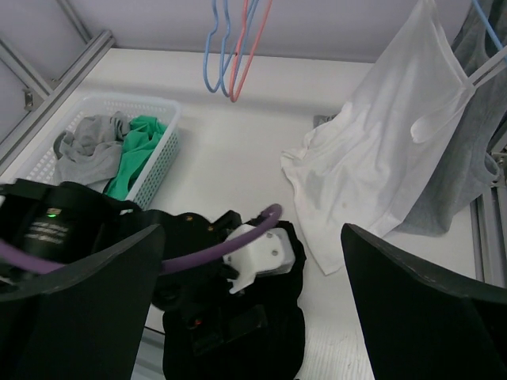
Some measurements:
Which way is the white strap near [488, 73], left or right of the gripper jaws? right
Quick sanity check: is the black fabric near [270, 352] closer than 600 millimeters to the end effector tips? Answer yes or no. Yes.
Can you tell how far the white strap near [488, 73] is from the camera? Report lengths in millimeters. The depth is 282 millimeters.
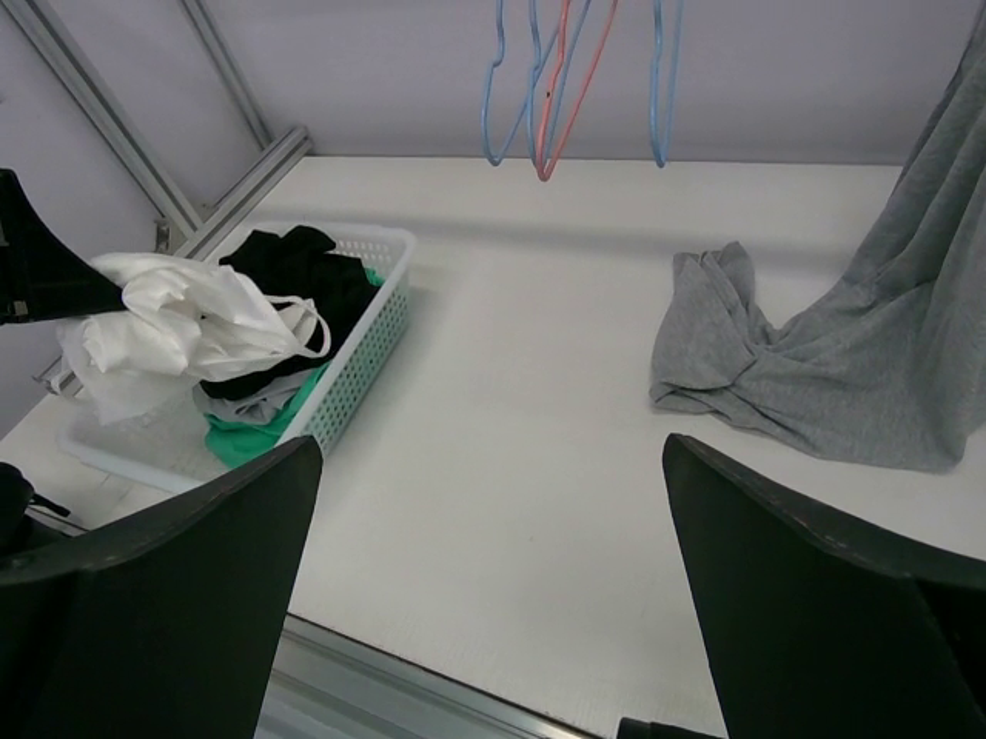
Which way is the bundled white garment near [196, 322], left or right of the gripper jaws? left
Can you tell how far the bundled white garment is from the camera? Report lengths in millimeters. The depth is 486 millimeters.
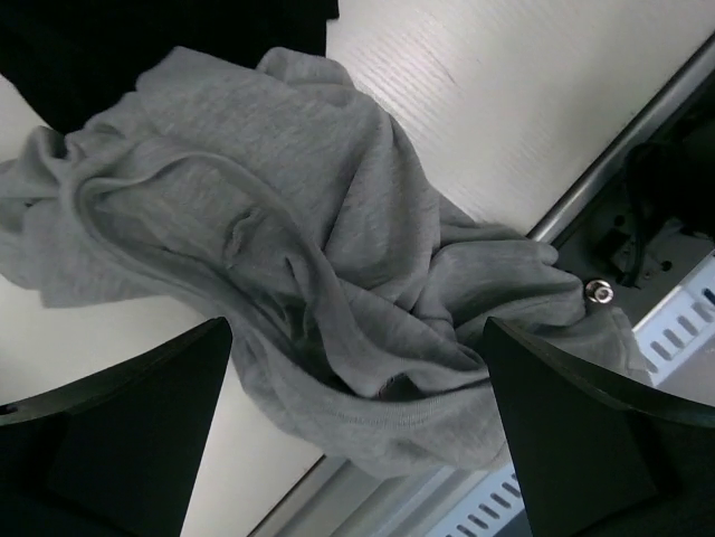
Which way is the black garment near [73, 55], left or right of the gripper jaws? left
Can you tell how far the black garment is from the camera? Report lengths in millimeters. The depth is 201 millimeters.
